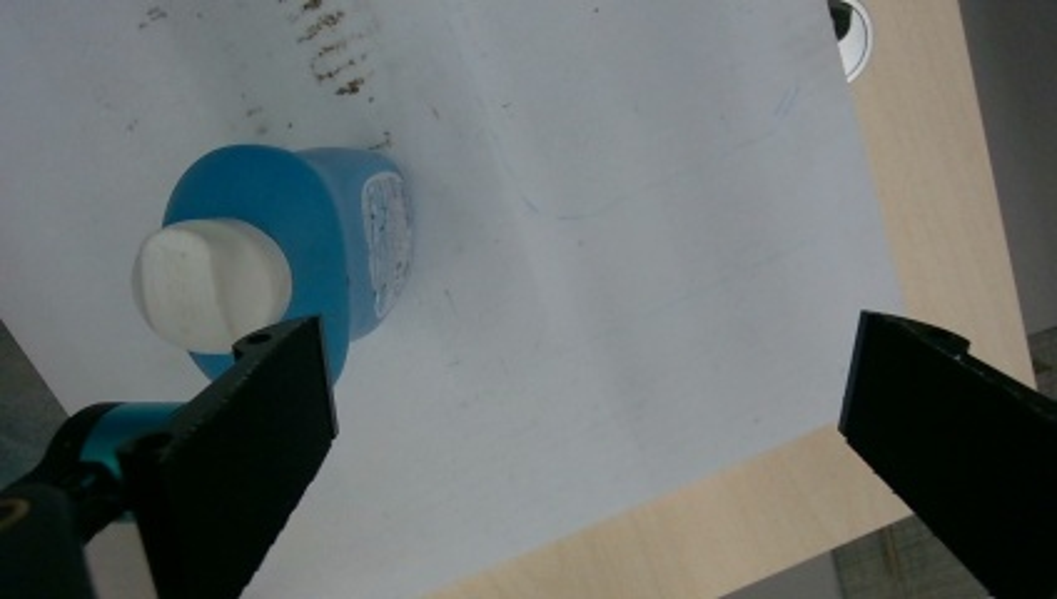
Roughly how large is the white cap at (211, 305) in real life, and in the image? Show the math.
Physical span ≈ 3.1 cm
Edge pixels: (211, 220), (211, 353)
Span in the image = 353 - 220 = 133 px
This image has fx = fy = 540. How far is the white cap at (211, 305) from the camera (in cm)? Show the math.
Distance = focal length × physical span / span in the image = 540 × 3.1 / 133 = 12.6 cm
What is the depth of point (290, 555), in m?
0.356
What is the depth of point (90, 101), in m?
0.287
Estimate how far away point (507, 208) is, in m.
0.317
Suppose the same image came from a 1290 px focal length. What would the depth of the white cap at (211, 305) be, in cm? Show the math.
Distance = focal length × physical span / span in the image = 1290 × 3.1 / 133 = 30.1 cm
